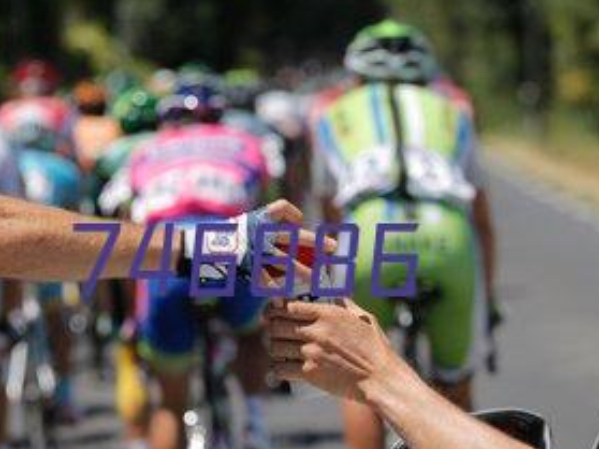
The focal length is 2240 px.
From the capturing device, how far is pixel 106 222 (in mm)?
3569

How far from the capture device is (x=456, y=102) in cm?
867

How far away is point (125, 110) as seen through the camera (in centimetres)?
1162

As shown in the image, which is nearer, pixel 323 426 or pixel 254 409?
pixel 254 409

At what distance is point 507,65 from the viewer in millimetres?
77821

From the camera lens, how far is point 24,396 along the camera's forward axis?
12.6m

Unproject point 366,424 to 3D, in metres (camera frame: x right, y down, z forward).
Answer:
(0.24, 0.72, 8.09)

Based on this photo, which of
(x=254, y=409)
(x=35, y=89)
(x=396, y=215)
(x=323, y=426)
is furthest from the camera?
(x=35, y=89)

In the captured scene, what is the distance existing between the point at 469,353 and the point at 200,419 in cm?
120

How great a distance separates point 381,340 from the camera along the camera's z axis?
3452mm

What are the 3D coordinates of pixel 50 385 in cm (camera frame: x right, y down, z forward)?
(-144, 93, 1293)

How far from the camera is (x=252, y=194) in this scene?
28.8ft

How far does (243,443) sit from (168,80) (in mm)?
11516

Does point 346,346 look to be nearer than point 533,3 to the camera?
Yes

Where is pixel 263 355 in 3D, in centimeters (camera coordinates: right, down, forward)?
(-16, 58, 994)

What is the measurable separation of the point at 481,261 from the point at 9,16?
41629 mm

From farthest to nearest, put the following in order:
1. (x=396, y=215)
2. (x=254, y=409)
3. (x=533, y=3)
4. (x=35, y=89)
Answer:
1. (x=533, y=3)
2. (x=35, y=89)
3. (x=254, y=409)
4. (x=396, y=215)

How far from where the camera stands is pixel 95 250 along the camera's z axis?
11.8 feet

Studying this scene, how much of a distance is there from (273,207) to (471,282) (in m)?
4.51

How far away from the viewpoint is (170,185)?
339 inches

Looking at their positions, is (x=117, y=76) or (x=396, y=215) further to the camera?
(x=117, y=76)

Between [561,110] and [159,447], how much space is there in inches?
2035

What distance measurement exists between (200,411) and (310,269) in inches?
207
